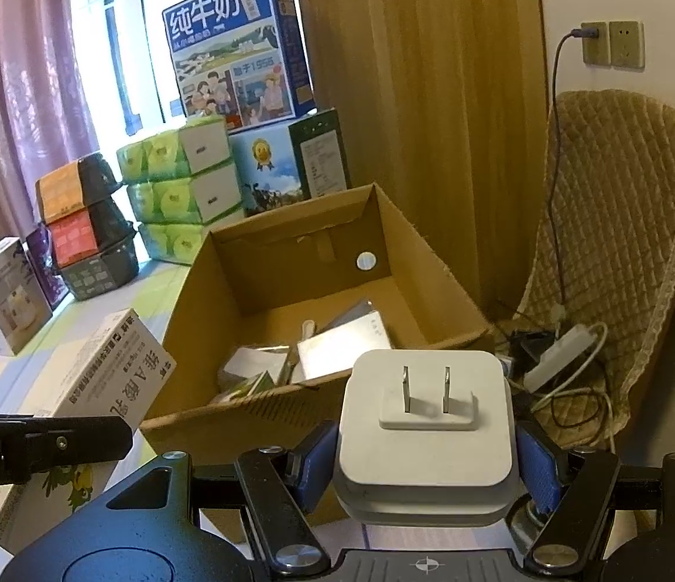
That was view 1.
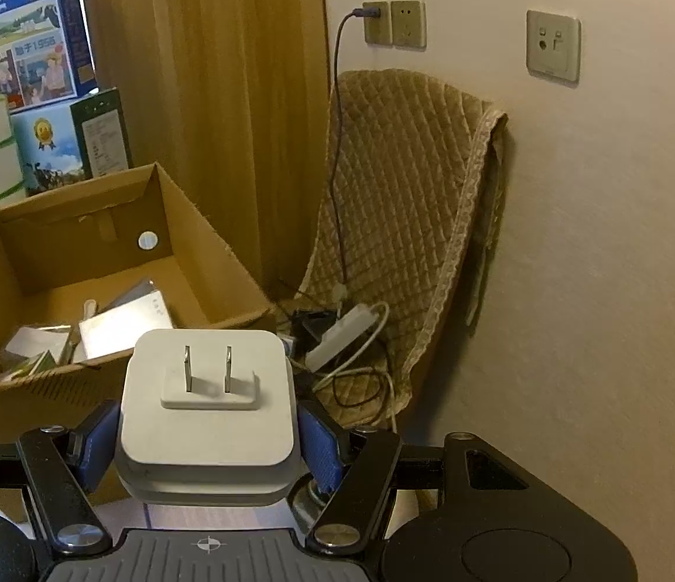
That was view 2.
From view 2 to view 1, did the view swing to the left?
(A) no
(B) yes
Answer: (B) yes
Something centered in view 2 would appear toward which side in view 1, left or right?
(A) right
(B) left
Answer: (A) right
